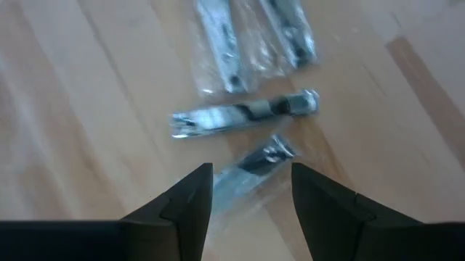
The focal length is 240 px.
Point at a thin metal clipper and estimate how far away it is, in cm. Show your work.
Pixel: (213, 119)
Opposite edges: (172, 127), (318, 101)
Span in the image = √((318 − 172)² + (127 − 101)²) = 148 px
True span ≈ 8.1 cm
Depth = focal length × true span ÷ span in the image = 240 × 8.1 ÷ 148 = 13.1 cm
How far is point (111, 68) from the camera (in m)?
0.15
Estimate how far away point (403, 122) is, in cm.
10.8
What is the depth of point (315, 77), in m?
0.12
